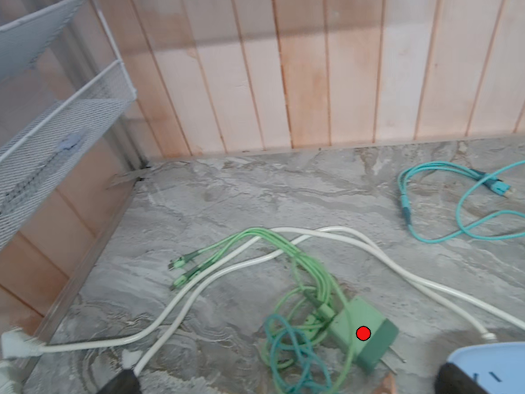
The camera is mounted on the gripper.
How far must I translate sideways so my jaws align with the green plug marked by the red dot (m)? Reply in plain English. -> 0.066m right to line up with the green plug marked by the red dot.
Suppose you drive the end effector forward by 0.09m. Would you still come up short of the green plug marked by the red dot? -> yes
